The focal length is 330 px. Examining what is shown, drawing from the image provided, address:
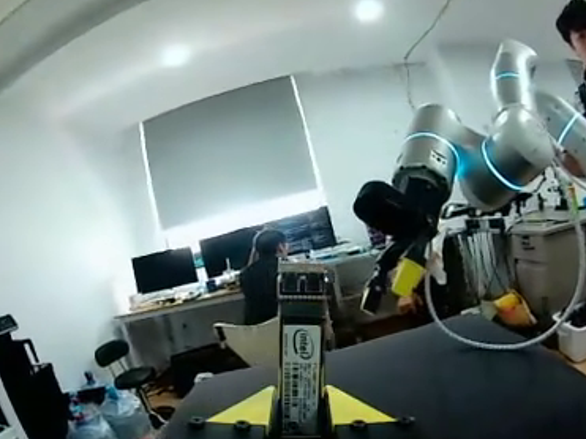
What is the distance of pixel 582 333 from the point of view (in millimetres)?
1182

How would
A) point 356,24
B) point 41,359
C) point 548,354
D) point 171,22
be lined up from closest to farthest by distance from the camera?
point 548,354
point 41,359
point 171,22
point 356,24

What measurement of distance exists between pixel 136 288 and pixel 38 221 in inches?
47.15

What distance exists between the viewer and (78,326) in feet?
6.474

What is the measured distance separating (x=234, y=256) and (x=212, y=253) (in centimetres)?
20.5

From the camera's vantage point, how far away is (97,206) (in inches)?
104.97

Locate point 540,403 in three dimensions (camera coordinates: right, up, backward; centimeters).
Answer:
(32.4, -22.5, -29.0)

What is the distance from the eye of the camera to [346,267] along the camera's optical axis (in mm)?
2718

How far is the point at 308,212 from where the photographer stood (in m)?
2.950

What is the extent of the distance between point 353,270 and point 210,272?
1243 mm

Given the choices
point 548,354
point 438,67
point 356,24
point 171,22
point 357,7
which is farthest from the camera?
point 438,67

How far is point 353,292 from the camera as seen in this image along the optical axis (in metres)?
2.695

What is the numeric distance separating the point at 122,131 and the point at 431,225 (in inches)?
142.54

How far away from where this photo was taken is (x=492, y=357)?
0.459 m

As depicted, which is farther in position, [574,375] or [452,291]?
[452,291]

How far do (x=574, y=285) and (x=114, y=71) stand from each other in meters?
3.480

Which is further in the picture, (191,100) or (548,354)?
(191,100)

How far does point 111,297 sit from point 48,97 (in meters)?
1.790

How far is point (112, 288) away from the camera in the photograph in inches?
101.57

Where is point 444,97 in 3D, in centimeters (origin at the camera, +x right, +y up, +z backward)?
(152.8, 130.3, -300.7)

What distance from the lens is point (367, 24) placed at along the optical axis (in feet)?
7.860

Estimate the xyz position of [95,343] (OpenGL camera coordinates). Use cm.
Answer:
(-153.1, -89.8, -209.6)

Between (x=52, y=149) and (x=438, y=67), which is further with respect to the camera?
(x=438, y=67)
